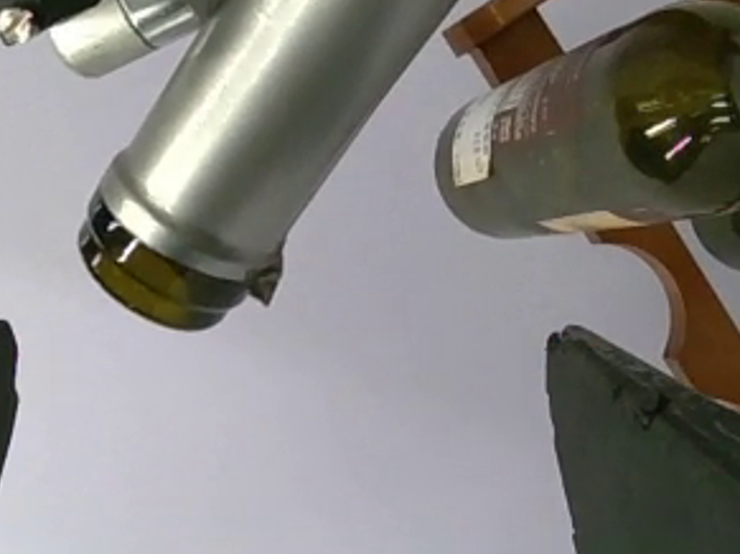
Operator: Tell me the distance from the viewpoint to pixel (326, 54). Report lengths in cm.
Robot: I'd say 13.1 centimetres.
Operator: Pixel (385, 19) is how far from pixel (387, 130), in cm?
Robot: Straight line: 54.4 centimetres.
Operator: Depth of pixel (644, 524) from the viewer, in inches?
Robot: 4.5 inches or so.
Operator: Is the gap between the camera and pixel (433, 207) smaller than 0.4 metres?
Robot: No.
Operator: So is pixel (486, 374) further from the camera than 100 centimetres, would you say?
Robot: No.
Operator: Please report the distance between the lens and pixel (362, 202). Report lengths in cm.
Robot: 66.4 centimetres, roughly.
